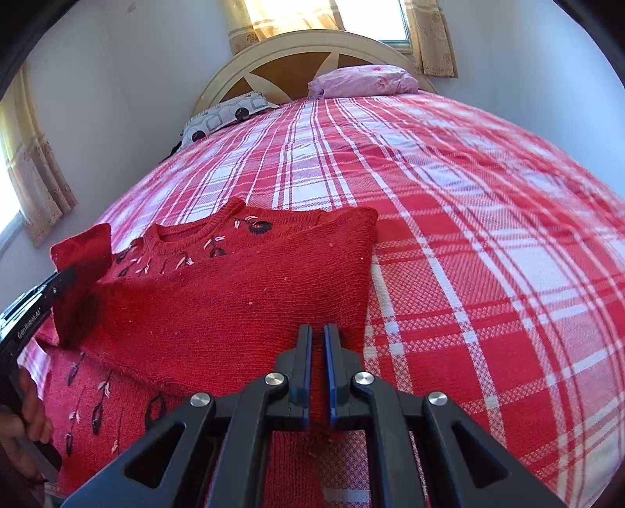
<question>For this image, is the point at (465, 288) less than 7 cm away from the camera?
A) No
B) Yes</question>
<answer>A</answer>
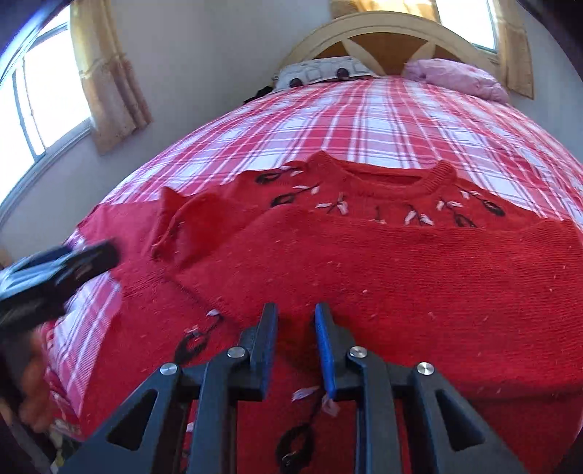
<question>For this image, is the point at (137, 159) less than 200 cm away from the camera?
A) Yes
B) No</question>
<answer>A</answer>
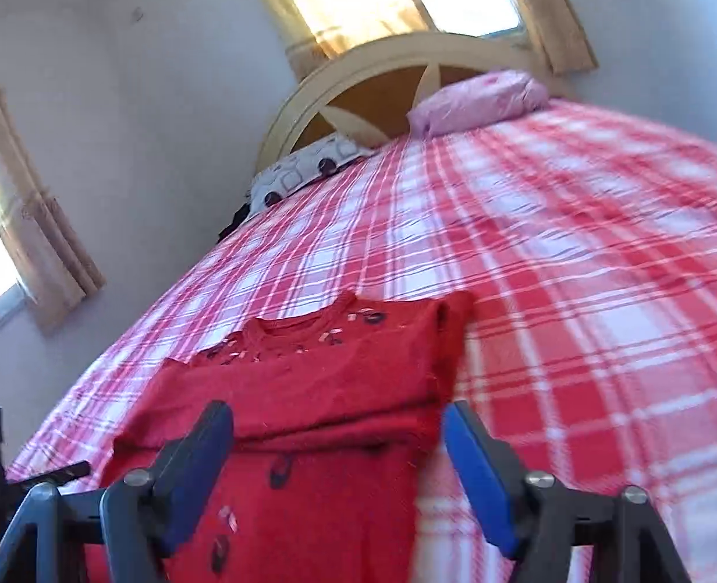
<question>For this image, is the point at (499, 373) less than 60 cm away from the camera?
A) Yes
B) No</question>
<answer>A</answer>
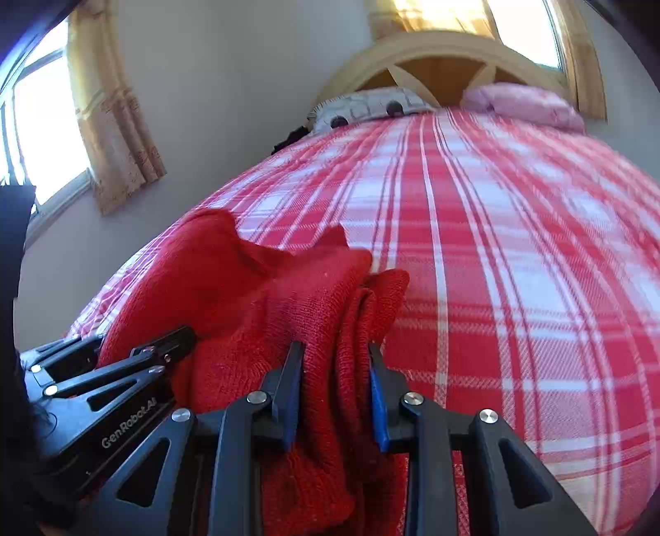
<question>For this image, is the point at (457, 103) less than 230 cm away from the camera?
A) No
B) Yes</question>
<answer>B</answer>
